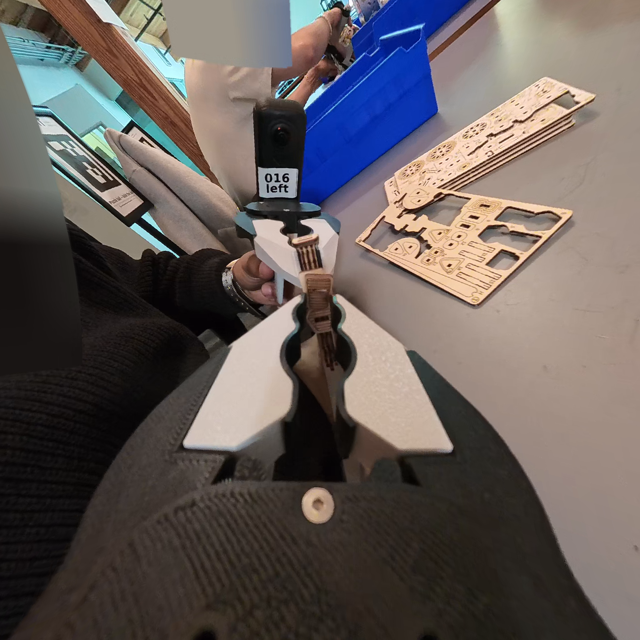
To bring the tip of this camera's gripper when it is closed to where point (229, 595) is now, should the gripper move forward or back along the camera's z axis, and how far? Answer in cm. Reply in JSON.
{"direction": "back", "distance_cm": 11.3}

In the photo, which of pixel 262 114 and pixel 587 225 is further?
pixel 262 114

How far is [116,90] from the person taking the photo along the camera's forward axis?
439.7 centimetres

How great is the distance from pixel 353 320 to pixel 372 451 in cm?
5.3

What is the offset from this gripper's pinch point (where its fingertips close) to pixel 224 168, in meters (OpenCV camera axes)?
(-0.361, -0.557, 0.862)

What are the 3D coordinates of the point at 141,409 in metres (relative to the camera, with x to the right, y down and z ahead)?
(-0.130, 0.065, 0.195)

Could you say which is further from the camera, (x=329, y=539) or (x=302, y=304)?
(x=302, y=304)

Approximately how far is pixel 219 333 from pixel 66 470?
360 mm

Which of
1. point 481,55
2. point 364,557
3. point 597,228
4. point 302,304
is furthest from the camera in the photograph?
point 481,55

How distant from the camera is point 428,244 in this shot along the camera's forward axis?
25.7 centimetres

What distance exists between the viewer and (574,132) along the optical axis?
0.754 ft

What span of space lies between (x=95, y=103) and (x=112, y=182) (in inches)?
179.11

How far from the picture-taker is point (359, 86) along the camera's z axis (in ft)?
1.216

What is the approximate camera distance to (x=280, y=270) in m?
0.175

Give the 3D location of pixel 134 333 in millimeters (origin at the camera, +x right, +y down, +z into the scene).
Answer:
(-160, 12, 232)

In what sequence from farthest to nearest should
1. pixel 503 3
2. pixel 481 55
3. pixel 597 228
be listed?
pixel 503 3 > pixel 481 55 > pixel 597 228

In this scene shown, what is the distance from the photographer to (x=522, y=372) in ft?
0.502

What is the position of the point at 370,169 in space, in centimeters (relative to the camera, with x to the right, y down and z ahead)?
(8.3, -24.7, 44.2)

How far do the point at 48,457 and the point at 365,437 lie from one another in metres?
0.167

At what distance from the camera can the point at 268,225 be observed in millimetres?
219

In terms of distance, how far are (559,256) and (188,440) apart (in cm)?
23.2

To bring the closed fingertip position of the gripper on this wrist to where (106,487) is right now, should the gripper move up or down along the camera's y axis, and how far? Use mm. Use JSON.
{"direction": "down", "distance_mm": 49}

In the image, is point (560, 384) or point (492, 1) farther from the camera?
point (492, 1)

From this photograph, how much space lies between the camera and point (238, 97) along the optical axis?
2.778ft

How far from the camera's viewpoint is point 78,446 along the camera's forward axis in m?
0.146

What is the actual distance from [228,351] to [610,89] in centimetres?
38.0

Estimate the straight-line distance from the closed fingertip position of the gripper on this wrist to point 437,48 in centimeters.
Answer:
74.6
